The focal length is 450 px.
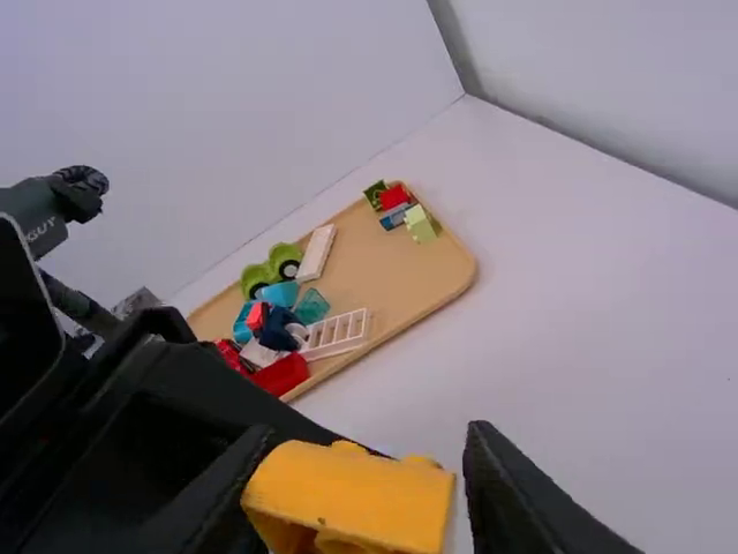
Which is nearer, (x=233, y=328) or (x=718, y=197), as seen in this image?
(x=718, y=197)

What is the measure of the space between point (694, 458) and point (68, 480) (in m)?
0.296

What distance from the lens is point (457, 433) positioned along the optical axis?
13.11 inches

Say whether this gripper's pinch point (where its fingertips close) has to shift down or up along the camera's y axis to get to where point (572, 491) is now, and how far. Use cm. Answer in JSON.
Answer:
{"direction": "down", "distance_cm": 9.1}

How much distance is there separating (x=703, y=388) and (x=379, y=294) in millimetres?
292

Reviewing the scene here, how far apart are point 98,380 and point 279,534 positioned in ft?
0.243

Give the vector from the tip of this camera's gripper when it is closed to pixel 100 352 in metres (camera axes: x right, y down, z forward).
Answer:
(-0.079, -0.015, 0.035)

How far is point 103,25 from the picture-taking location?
56.1 centimetres

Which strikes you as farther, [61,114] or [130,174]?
[130,174]

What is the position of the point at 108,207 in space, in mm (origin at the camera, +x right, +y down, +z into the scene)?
(-395, -114, 678)

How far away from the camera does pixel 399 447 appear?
1.147 ft

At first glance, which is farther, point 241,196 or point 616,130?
point 241,196

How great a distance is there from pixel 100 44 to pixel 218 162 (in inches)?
7.93

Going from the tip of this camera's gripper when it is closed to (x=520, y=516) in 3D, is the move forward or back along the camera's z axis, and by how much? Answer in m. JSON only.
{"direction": "back", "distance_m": 0.033}

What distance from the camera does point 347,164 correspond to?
745 mm

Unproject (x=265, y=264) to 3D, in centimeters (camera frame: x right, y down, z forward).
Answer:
(-14.3, -2.4, 61.9)

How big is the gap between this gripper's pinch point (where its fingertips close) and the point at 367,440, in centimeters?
29.0

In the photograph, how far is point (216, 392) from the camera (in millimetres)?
115

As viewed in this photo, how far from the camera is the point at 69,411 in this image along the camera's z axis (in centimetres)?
11.3

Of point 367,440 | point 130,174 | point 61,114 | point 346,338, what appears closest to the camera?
point 367,440

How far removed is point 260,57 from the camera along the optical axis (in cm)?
62.7

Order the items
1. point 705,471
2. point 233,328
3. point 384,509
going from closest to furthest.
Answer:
1. point 384,509
2. point 705,471
3. point 233,328

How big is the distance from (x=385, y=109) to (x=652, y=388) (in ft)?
1.866

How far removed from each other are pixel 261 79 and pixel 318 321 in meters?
0.380

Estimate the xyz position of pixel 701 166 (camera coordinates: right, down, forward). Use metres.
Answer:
(0.288, -0.100, 0.389)

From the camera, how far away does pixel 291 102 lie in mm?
670

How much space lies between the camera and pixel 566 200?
1.467 feet
